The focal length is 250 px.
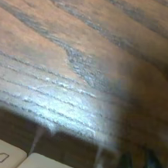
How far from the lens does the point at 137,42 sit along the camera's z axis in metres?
0.110

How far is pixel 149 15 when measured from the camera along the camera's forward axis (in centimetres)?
10.8

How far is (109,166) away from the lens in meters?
0.118

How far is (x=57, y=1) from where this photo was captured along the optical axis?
11.5 cm

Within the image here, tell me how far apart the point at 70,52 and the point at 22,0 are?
31mm

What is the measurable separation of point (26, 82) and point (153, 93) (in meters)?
0.058

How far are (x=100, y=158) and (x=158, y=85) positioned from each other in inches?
1.71

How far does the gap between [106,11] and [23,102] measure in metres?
0.056

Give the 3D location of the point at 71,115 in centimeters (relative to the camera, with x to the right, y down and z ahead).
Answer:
(-0.5, 1.5, 11.9)

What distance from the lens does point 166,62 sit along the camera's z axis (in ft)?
0.355

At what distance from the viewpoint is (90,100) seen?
117 mm

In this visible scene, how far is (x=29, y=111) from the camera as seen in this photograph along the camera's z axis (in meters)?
0.123

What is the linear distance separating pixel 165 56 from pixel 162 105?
0.023 m

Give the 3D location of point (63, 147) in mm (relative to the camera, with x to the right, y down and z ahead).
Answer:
(-9, 30, 121)

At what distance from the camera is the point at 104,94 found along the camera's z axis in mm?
115

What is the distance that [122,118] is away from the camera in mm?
115

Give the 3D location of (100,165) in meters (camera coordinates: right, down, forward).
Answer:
(0.008, 0.038, 0.119)
